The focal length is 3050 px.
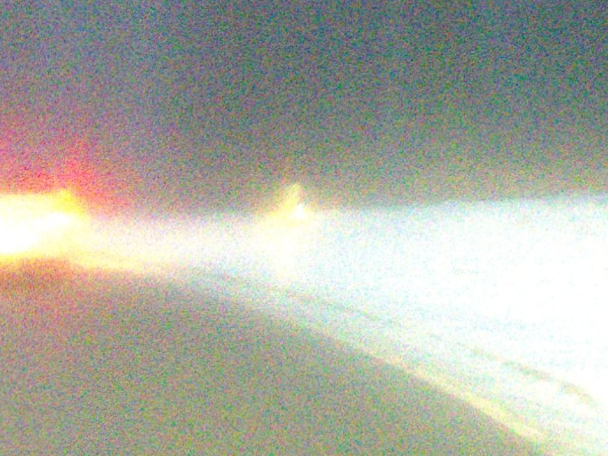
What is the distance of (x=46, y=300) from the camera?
2920 cm

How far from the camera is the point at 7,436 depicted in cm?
1462

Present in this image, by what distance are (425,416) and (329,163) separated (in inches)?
546

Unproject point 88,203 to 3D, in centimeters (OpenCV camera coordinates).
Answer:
(-210, -24, 2972)

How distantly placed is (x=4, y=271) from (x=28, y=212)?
0.61 metres

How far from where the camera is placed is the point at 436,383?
61.9 ft

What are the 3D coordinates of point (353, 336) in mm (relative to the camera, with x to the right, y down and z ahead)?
(366, 801, 22756)

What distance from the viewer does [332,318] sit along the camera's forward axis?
2403 cm

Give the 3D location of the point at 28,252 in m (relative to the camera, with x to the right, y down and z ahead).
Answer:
(-2.67, 0.23, 29.48)

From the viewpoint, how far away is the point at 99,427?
15392 millimetres

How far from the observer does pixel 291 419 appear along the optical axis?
15054 mm

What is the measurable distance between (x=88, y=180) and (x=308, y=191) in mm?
2165

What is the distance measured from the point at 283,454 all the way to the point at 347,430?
1003 millimetres

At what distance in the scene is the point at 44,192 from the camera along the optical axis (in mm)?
29475

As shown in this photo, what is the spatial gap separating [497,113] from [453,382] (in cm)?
2794

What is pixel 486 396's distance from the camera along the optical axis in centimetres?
1732

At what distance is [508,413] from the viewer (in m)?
16.4
